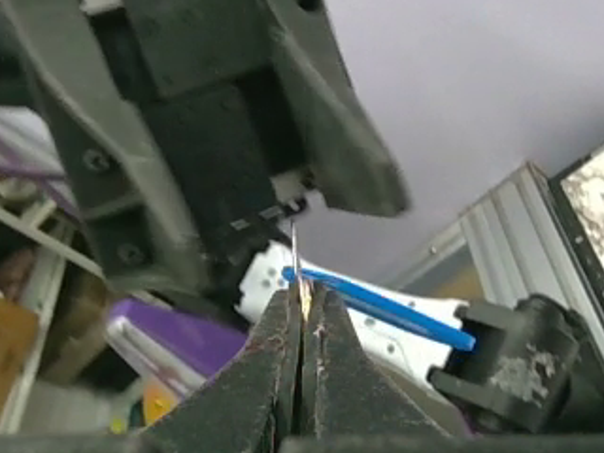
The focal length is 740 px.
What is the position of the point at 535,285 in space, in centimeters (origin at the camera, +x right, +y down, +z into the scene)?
(21.0, 5.3, 65.8)

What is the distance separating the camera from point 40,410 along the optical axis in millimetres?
2653

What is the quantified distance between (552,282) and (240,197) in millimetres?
475

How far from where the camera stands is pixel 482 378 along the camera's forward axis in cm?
46.0

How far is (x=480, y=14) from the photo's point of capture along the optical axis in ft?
2.094

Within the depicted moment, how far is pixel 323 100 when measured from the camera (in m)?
0.196

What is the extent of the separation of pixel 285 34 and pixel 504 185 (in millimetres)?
588

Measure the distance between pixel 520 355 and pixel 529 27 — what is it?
328 mm

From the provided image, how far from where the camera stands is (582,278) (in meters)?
0.621

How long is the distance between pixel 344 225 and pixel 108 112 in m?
0.612

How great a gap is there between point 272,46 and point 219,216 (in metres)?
0.056

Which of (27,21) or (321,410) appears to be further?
(27,21)

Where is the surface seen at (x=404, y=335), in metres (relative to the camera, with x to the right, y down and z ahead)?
(0.070, 0.073, 0.501)

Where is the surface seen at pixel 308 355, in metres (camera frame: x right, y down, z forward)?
(0.001, 0.019, 0.112)

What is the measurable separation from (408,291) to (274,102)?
0.571 meters

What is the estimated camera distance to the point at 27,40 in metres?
0.204

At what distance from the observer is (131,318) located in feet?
2.657

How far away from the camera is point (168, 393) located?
2.878 ft

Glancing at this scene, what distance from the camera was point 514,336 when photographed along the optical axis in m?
0.461

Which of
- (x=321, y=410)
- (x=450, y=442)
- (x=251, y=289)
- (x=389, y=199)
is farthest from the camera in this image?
(x=251, y=289)

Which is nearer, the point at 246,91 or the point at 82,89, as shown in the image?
the point at 82,89

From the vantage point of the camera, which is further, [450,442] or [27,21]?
[27,21]

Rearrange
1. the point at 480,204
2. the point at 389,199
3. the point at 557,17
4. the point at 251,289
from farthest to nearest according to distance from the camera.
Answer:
the point at 480,204, the point at 557,17, the point at 251,289, the point at 389,199
